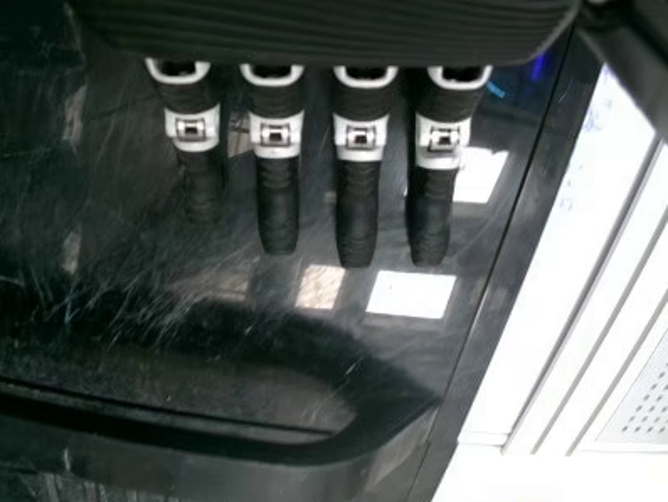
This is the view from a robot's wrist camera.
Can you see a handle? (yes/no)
Yes.
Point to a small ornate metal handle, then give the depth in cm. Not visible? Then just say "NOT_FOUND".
NOT_FOUND
